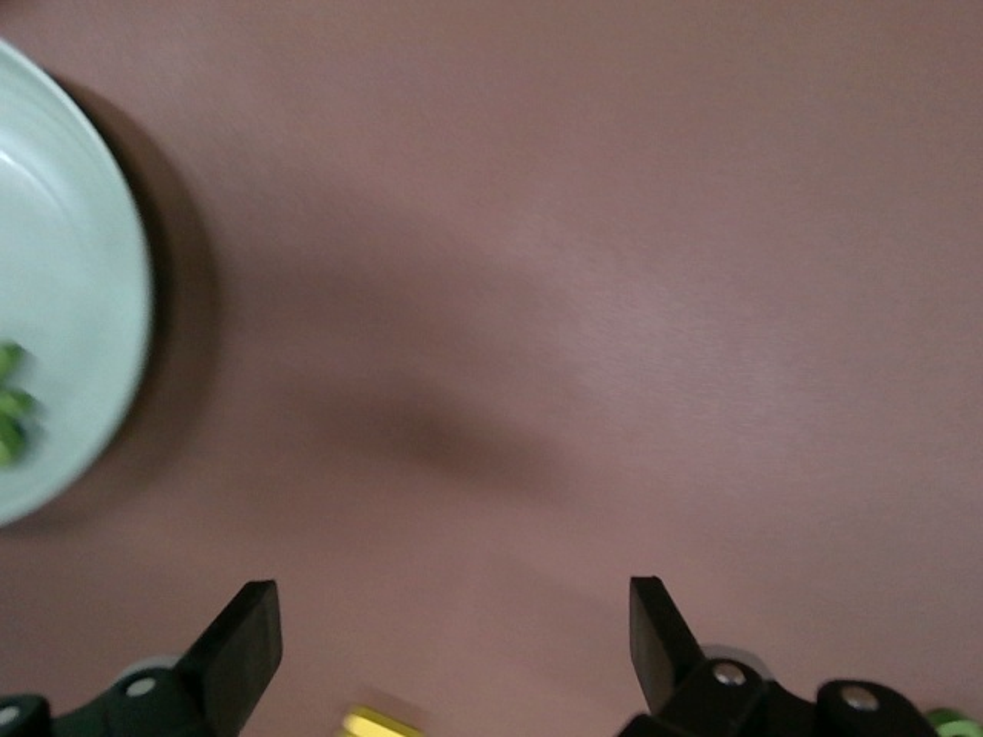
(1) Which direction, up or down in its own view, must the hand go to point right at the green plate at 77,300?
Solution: Up.
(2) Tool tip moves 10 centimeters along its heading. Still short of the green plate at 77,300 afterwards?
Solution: No.
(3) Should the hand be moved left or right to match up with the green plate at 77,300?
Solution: Left.
